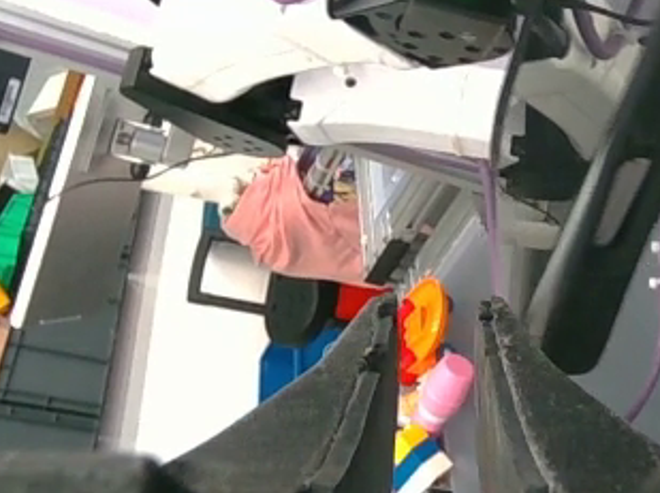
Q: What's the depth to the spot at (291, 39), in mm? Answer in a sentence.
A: The spot at (291, 39) appears at a camera distance of 429 millimeters.
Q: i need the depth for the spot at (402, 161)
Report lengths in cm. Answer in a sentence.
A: Seen from the camera, the spot at (402, 161) lies at a depth of 85.4 centimeters.
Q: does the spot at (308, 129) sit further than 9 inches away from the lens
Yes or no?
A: Yes
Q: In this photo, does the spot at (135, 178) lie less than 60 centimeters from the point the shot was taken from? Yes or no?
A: No
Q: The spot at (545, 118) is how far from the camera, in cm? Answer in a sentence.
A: The distance between the lens and the spot at (545, 118) is 48.1 centimeters.
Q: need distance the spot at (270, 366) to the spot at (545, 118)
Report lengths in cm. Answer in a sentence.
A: A string stretched from the spot at (270, 366) to the spot at (545, 118) would measure 229.1 centimeters.
